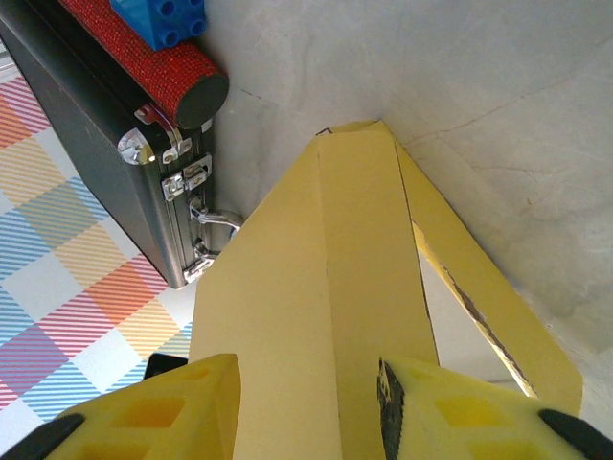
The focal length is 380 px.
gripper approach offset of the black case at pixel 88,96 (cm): 16.8
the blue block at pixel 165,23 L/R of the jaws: left
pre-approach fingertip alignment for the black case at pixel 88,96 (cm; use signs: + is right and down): -13.0, -4.6
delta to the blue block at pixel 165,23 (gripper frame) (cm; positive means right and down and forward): -6.8, -8.3, 13.8
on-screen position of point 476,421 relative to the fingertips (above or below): below
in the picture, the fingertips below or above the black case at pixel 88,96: below
